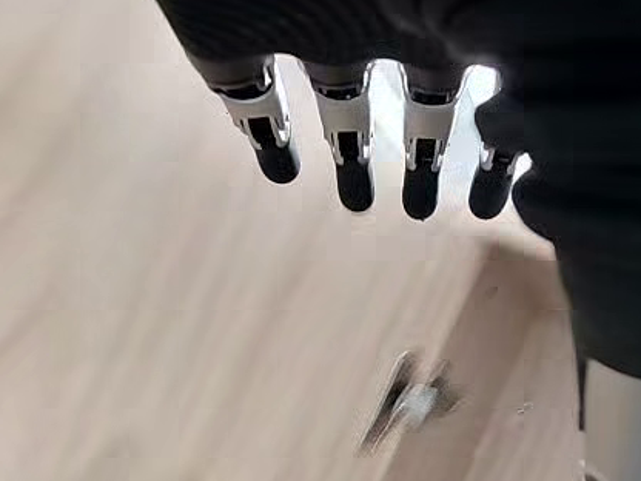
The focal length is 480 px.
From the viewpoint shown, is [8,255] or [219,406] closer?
[8,255]

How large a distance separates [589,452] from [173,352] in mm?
141

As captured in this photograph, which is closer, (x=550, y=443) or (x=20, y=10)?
(x=20, y=10)

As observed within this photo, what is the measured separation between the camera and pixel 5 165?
13.6 cm

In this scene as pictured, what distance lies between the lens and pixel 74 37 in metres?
0.138

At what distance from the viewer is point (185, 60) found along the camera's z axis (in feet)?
0.505

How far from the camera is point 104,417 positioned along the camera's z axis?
0.165 m

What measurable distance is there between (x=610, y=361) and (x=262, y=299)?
145mm

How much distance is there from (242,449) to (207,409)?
30mm

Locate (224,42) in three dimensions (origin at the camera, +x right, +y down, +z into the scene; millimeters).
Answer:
(-15, -31, 86)

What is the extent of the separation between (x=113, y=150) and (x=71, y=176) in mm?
13

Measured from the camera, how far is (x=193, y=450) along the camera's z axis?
18.8 cm

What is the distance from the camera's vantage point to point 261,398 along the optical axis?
0.200 meters

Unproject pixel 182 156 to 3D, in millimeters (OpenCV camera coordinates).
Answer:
(-41, -24, 159)

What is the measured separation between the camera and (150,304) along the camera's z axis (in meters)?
0.164

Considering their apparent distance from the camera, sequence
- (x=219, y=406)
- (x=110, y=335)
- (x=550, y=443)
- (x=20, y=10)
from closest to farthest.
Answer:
(x=20, y=10) → (x=110, y=335) → (x=219, y=406) → (x=550, y=443)

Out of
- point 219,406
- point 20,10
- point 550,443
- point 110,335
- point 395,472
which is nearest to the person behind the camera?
point 20,10

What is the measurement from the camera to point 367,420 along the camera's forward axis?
249mm

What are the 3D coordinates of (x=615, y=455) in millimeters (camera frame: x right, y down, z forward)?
(43, 31, 62)

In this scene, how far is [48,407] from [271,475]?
0.103m

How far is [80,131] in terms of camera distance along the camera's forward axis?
14.4 centimetres

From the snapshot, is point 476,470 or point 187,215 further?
point 476,470

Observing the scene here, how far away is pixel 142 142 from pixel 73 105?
0.059 feet
